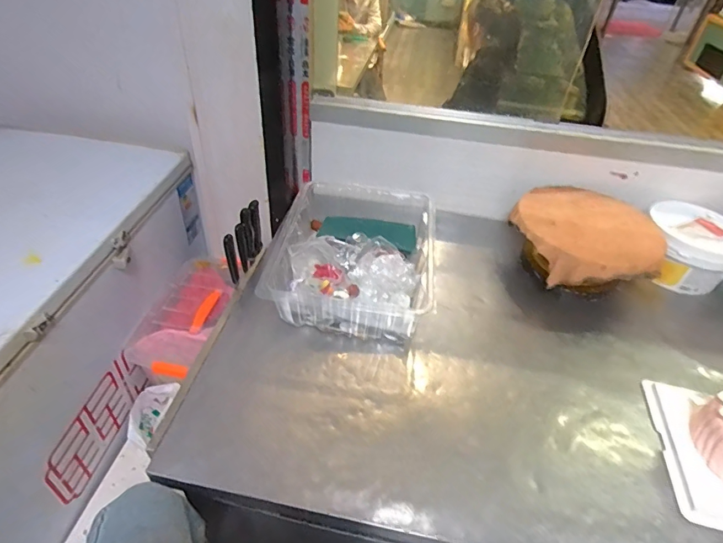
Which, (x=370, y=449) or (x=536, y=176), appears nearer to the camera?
(x=370, y=449)

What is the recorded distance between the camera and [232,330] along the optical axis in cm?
78.2

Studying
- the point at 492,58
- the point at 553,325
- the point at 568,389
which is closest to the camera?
the point at 568,389

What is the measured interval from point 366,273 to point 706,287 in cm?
75.1

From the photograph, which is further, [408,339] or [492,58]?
[492,58]

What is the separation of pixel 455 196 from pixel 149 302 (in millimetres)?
819

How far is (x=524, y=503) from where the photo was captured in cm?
60.6

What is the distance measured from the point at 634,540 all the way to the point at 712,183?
0.800 metres

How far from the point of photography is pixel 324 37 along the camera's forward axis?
62.95 inches

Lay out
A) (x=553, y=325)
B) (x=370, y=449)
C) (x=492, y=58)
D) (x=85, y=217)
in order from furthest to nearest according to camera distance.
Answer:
(x=492, y=58) → (x=85, y=217) → (x=553, y=325) → (x=370, y=449)

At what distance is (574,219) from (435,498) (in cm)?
63.3

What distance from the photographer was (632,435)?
2.286ft

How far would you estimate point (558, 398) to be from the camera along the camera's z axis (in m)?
0.748

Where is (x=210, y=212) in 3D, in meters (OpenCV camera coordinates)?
(-0.430, -0.168, 1.205)

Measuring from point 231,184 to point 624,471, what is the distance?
1005mm

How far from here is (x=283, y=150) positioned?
1041 mm

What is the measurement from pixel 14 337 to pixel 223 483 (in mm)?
413

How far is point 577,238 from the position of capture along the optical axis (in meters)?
0.878

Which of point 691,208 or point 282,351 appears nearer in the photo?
point 282,351

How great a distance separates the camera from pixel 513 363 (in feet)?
2.648

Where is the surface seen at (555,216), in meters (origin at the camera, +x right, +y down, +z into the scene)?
(0.413, -0.118, 0.927)

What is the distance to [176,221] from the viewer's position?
1159 mm

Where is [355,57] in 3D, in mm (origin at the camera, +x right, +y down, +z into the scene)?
(-34, -1141, 2254)
